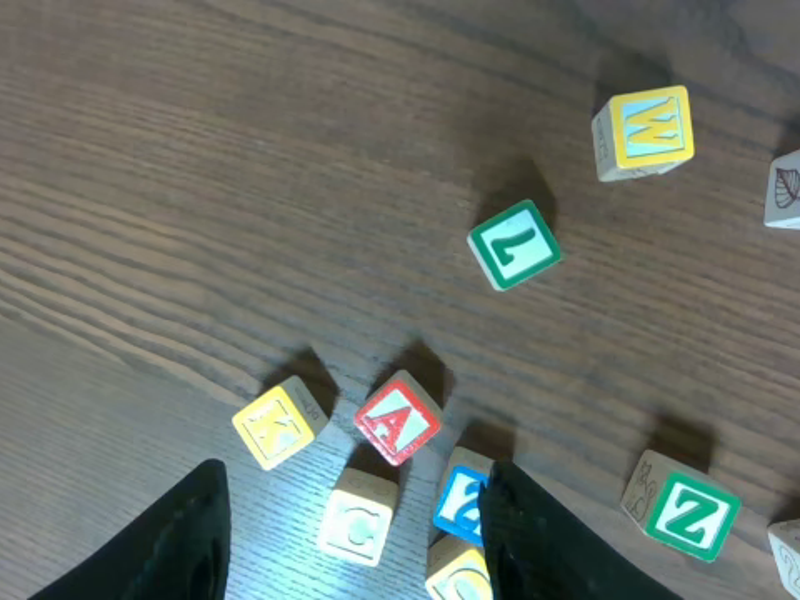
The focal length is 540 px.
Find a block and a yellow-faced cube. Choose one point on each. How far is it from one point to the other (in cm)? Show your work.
Block: pixel (677, 505), depth ≈ 22.1 cm
Yellow-faced cube: pixel (282, 419), depth ≈ 25.0 cm
Gap in the image plane ≈ 16.9 cm
Depth gap = 25.0 - 22.1 = 2.9 cm
Straight-line distance = √(gap in the image plane² + depth gap²) = √(16.9² + 2.9²) = 17.1 cm
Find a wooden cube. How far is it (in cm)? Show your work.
Location: (359, 510)
Edge pixels: (345, 559), (370, 476)
Size in the image = √((370 - 345)² + (559 - 476)²) = 87 px
Actual size ≈ 3.8 cm
Depth = focal length · actual size / size in the image = 540 · 3.8 / 87 = 23.6 cm
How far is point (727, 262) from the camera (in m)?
0.24
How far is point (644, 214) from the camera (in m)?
0.25
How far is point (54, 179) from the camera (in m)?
0.30
